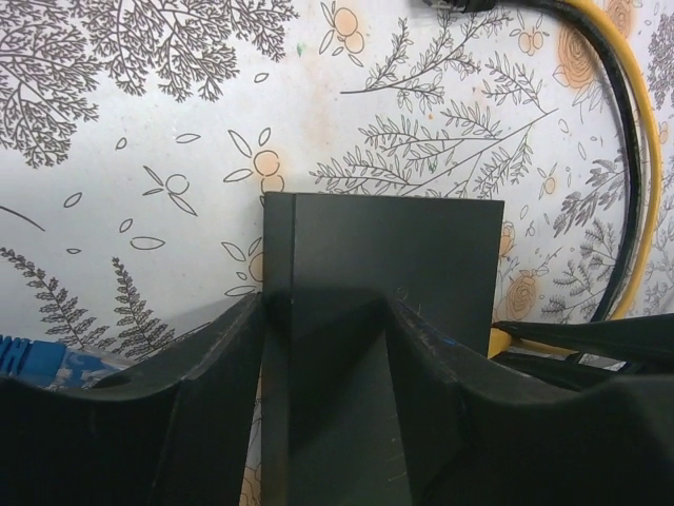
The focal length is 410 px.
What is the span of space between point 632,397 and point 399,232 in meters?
0.115

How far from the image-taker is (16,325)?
11.6 cm

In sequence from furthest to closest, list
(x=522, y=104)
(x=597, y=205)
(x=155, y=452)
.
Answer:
(x=597, y=205), (x=522, y=104), (x=155, y=452)

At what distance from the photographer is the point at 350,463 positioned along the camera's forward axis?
152 mm

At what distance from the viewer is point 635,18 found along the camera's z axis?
247mm

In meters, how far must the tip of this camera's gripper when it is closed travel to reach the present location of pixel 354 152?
0.062

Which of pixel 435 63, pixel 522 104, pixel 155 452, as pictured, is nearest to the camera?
pixel 155 452

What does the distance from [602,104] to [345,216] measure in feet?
0.683

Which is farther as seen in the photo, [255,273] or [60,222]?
[255,273]

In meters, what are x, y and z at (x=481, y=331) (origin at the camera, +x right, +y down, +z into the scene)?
(0.067, 0.033, 0.180)

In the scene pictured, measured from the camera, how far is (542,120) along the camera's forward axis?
218mm

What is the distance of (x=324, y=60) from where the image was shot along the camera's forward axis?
15.0 cm

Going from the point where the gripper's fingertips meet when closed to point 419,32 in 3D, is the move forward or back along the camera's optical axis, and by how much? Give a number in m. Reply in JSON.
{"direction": "forward", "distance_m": 0.020}

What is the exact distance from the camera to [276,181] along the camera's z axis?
148 mm

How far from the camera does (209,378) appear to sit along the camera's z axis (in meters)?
0.081

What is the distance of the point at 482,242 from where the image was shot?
0.171 metres

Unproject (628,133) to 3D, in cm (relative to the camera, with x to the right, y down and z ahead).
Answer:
(19.3, -8.0, 26.3)

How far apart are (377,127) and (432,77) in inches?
1.43

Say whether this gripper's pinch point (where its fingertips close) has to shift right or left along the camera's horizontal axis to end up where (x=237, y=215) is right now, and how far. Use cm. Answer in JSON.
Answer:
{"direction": "left", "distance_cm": 3.0}

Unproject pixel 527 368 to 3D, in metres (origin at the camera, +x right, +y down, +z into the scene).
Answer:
(0.096, 0.054, 0.199)

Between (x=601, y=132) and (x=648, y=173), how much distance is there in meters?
0.069

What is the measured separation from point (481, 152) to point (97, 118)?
0.162 meters

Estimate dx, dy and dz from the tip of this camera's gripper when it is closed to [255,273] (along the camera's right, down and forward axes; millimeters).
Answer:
(-25, -12, 0)

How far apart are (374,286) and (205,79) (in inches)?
3.44

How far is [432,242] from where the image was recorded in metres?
0.156

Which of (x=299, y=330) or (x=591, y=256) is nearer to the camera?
(x=299, y=330)

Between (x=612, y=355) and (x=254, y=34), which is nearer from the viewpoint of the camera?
(x=254, y=34)
